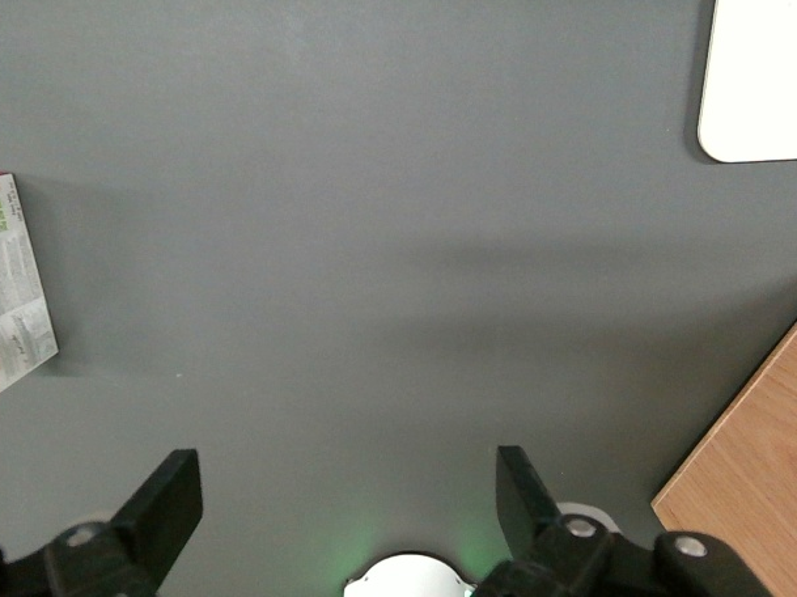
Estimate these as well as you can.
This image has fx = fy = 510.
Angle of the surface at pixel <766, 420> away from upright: 4 deg
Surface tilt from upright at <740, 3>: 89 deg
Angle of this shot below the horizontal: 70 deg
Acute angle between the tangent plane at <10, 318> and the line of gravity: 1 deg
